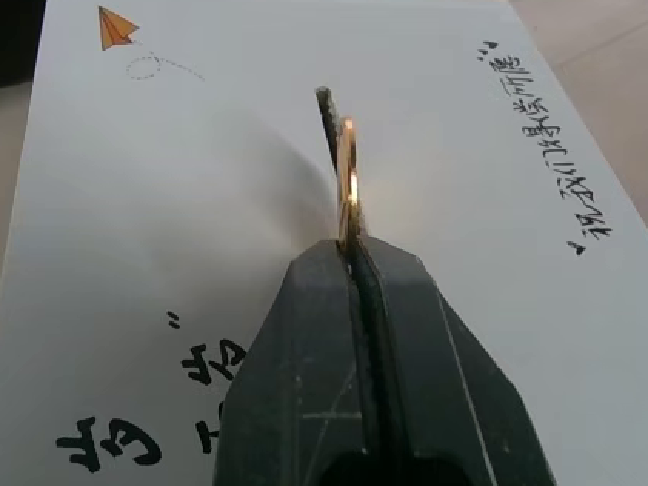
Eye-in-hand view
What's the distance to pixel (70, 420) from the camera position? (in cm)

Approx. 8.0cm.

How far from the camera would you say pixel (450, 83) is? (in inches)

Approx. 5.4in.

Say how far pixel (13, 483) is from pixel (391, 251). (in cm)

Approx. 6.3cm.

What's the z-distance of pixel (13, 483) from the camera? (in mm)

Approx. 74mm.

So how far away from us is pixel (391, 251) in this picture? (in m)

Approx. 0.100m.

